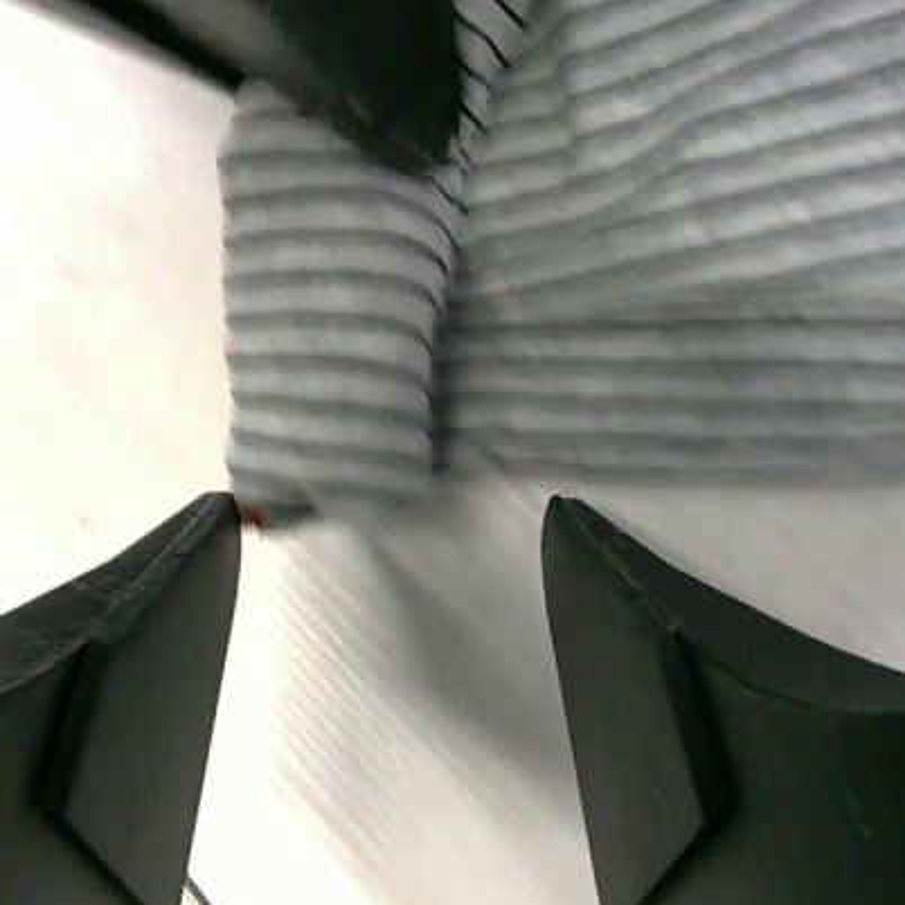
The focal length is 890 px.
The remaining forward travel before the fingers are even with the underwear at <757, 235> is 0.8in.
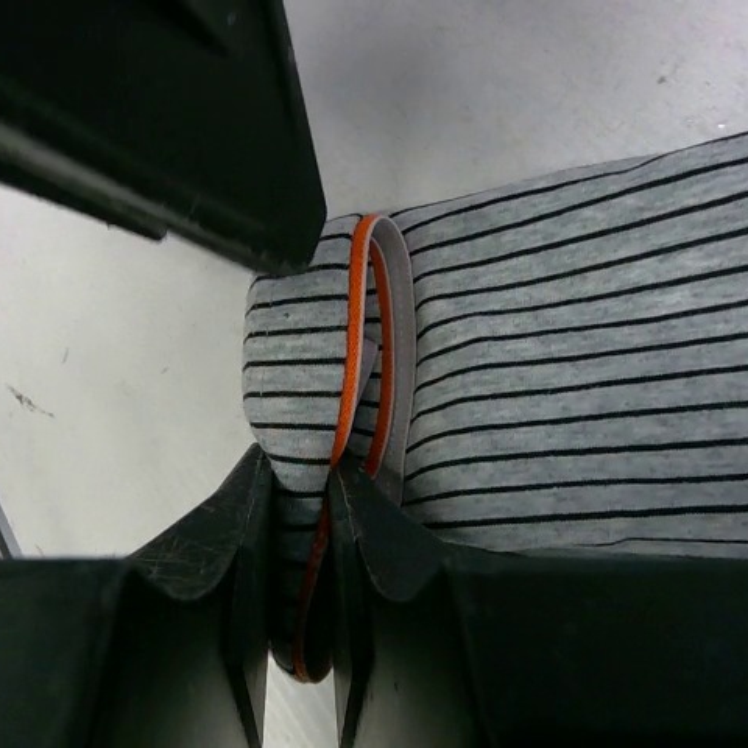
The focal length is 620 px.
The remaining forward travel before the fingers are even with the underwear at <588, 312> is 0.3in.
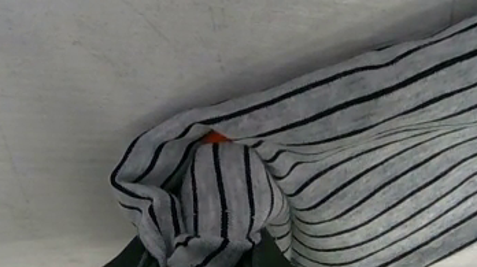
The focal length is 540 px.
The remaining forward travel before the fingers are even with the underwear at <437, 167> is 0.4in.
